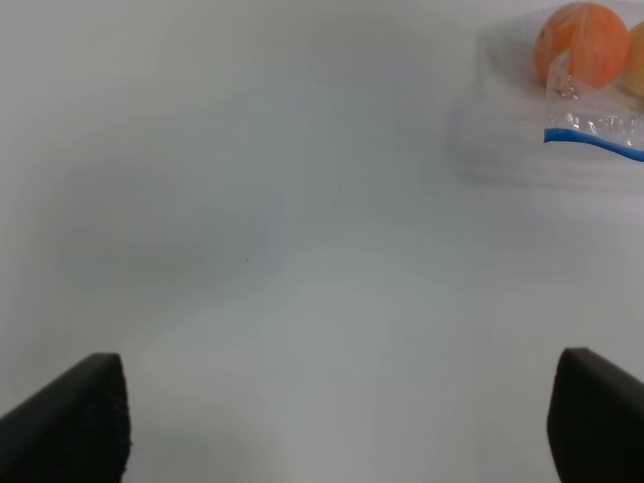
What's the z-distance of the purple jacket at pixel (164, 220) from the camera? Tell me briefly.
The camera can't see the purple jacket from here.
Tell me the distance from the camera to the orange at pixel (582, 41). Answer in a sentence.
From where the picture was taken, the orange at pixel (582, 41) is about 420 mm away.
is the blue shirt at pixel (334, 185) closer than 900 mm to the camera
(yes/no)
I don't see any blue shirt in this image.
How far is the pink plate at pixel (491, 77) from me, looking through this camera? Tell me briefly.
This photo doesn't show any pink plate.
